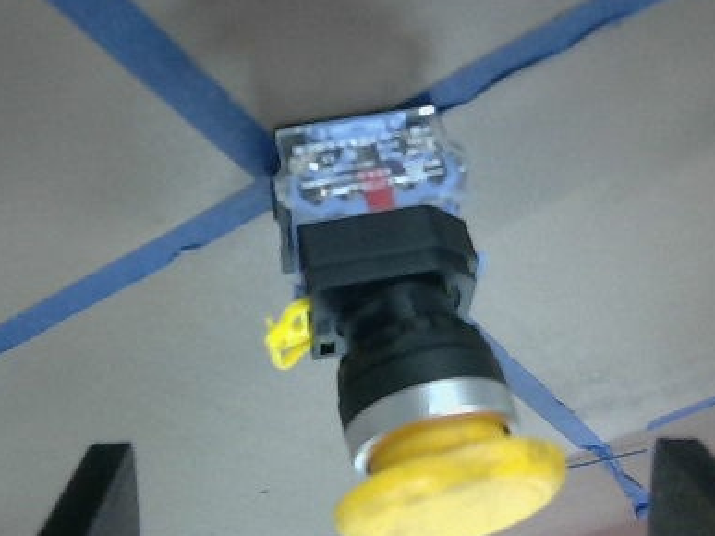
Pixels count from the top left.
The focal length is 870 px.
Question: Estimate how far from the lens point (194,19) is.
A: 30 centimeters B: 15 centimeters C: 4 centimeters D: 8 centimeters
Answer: B

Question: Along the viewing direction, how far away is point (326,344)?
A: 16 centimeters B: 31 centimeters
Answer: A

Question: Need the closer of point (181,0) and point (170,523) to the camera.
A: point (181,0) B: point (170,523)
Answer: A

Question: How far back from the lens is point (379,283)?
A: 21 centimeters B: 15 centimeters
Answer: B

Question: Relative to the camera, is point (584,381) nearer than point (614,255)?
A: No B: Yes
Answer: A

